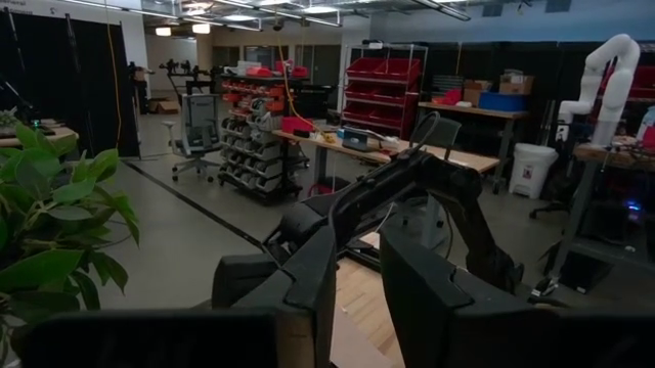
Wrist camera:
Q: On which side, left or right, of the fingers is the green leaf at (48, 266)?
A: Left, that's it.
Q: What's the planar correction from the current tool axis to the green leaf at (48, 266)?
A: Go 0.195 meters left and 0.068 meters down.
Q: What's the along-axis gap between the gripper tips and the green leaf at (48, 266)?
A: 0.088 meters along the approach axis.
